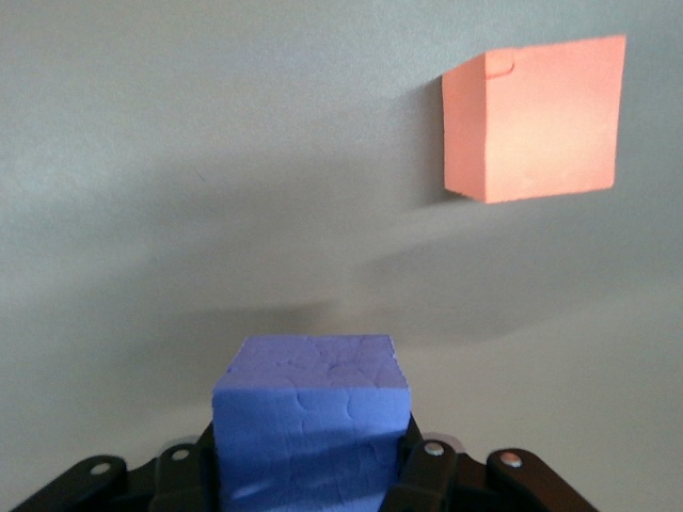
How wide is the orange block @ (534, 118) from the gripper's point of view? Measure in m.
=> Something like 0.079 meters.
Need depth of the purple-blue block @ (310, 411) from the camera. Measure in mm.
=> 119 millimeters or so.
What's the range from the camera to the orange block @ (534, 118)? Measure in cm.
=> Its depth is about 17.3 centimeters.
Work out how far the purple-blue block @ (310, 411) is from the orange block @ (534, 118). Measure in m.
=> Roughly 0.147 meters in a straight line.
